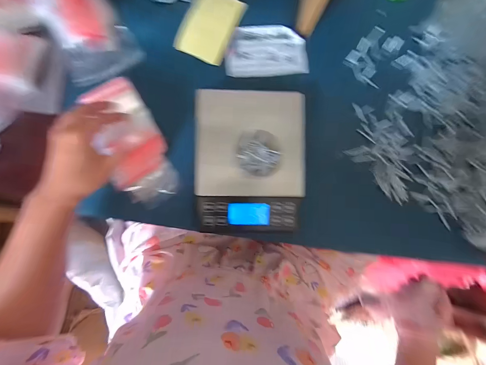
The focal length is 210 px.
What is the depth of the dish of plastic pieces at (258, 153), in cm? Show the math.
Edges: (259, 129), (258, 176)
Real size: about 6.8 cm
Size in pixels = sqrt((259 - 258)^2 + (176 - 129)^2) = 47 px
Distance = focal length * real size / size in pixels = 210 * 6.8 / 47 = 30.4 cm
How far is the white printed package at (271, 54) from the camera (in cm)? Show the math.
Edges: (224, 57), (307, 54)
Real size: about 13.8 cm
Size in pixels = sqrt((307 - 224)^2 + (57 - 54)^2) = 83 px
Distance = focal length * real size / size in pixels = 210 * 13.8 / 83 = 34.9 cm
